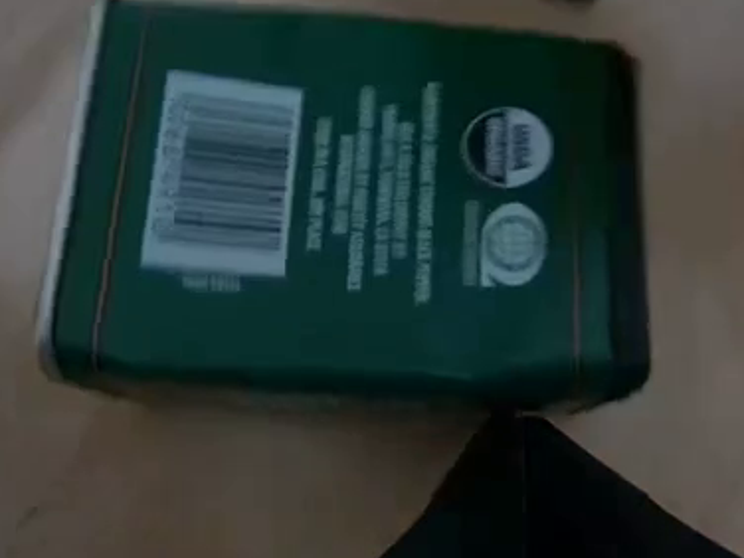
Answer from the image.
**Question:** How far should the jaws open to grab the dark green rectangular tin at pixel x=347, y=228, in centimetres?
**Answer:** around 8.1 centimetres

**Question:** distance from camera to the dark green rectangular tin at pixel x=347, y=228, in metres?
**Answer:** around 0.091 metres

